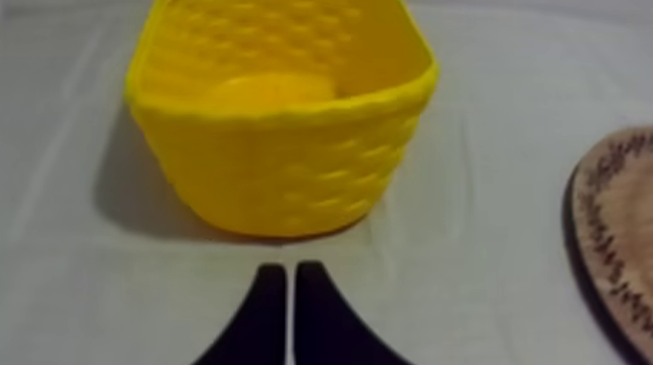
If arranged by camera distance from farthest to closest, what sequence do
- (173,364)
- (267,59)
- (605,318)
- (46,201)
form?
(267,59) → (46,201) → (605,318) → (173,364)

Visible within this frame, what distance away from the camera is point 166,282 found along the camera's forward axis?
0.34 meters

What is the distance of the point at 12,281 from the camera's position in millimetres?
331

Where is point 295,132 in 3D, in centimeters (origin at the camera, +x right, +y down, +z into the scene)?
(-1.7, -2.7, 29.7)

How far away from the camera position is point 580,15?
688mm

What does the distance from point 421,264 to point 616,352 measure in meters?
0.15

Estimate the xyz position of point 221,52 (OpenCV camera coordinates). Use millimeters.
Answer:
(-93, -117, 480)

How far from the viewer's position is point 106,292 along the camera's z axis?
13.08 inches

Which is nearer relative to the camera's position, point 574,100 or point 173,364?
point 173,364

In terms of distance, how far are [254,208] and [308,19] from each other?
0.21m

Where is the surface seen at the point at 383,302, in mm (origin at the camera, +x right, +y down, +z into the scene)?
(36, 76, 345)

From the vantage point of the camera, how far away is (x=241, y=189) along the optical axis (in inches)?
12.98

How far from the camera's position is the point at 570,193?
43.2 cm

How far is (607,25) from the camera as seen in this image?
0.68 m

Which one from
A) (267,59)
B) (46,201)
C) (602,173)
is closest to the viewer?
(46,201)

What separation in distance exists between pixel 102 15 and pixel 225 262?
423 mm

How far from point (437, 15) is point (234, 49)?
0.29 metres

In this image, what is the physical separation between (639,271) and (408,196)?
0.19m

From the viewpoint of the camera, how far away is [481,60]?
22.90 inches

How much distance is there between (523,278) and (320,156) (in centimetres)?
17.0

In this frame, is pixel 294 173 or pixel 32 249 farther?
pixel 32 249

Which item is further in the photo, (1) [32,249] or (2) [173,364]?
(1) [32,249]

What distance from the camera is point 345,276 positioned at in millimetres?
361
